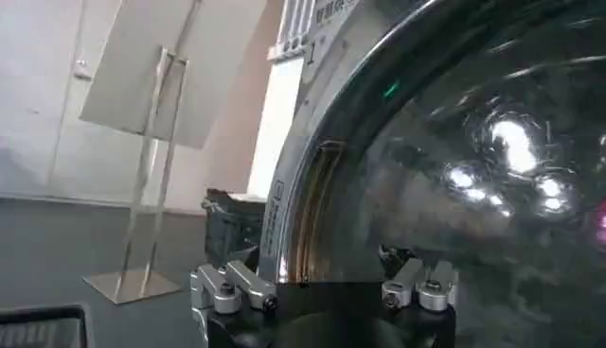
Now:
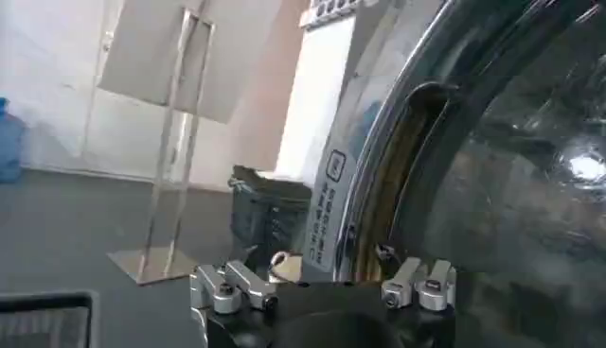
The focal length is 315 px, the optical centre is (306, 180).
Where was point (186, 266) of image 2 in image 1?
[161, 285]
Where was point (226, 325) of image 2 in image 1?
on the gripper
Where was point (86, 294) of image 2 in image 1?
[78, 306]
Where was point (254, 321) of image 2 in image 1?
on the gripper
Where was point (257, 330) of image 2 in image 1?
on the gripper
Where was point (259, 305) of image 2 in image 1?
on the gripper
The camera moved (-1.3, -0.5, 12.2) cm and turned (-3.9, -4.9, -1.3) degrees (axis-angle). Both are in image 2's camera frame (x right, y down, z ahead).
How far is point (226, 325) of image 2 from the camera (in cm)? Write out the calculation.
Match in image 1: it moves with the camera, so can't triangulate
Depth by eye ≈ 11.6 cm
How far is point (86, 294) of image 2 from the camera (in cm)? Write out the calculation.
Match in image 1: (78, 306)
Lens distortion: small
With the camera's turn undone = (78, 306) rotated by (3.9, 4.9, 1.3) degrees = (119, 271)
Parallax in x = 119 - 86 = 33 px
Pixels from centre = 119 - 306 = -187 px
Depth = (focal length * move right - pixels from centre * move ahead) / parallax = (315 * (-1.3) - (-187) * 12.2) / 33 = (-409.5 - (-2281.4)) / 33 = 1871.9 / 33 = 56.7 cm
